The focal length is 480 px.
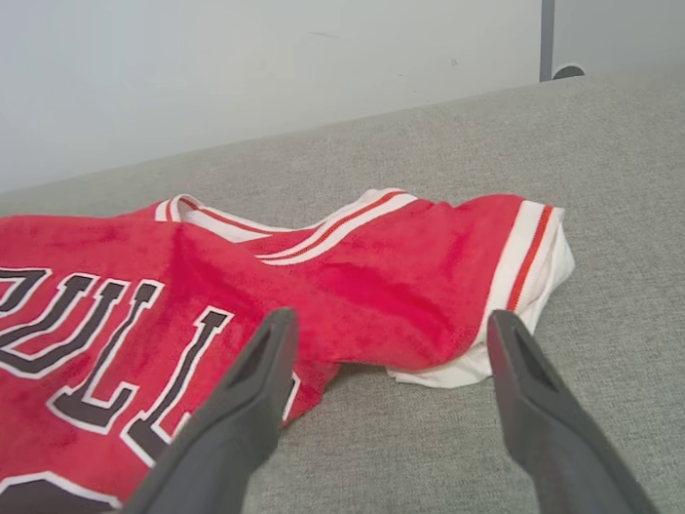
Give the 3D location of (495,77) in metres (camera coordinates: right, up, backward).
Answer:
(0.183, 0.215, -0.560)

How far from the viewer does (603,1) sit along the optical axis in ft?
1.751

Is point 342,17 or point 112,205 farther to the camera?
point 342,17

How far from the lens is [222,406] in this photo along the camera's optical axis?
3.29 inches

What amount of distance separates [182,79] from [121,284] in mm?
430

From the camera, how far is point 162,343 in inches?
8.12

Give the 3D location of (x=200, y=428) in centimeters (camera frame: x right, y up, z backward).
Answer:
(-2.2, -2.7, -7.9)

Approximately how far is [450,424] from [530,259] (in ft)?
0.238

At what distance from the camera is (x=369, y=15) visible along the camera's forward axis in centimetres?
52.0

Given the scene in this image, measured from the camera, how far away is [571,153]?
0.292 m

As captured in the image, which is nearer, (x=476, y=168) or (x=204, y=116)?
(x=476, y=168)

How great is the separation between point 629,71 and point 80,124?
0.609 metres

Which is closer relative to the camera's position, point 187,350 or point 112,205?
point 187,350

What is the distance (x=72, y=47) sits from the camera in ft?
1.815

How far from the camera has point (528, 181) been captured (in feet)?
0.914

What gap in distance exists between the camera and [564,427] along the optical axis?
73 mm

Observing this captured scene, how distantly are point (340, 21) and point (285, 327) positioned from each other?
19.82 inches
